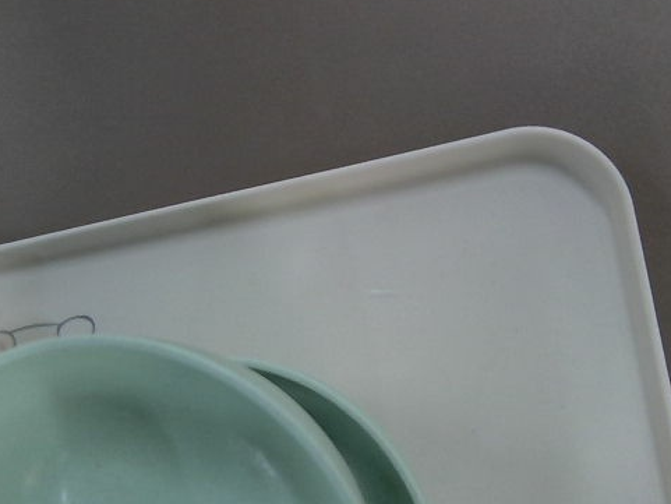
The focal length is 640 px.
Question: Estimate, in the real 3D scene, the distance from the surface at (x=481, y=327) to the surface at (x=154, y=240). Use a full sentence.
Answer: The 3D distance between the surface at (x=481, y=327) and the surface at (x=154, y=240) comes to 5.5 inches.

Question: Depth to the surface at (x=438, y=176), please. Use a full sentence.
Answer: The distance between the camera and the surface at (x=438, y=176) comes out to 9.6 inches.

Question: The surface at (x=481, y=327): less than 20 inches from camera? (Y/N)
Answer: Y

Question: What's the camera's distance to the surface at (x=486, y=405)? Use a full sentence.
Answer: In camera coordinates, the surface at (x=486, y=405) has a depth of 9.2 inches.

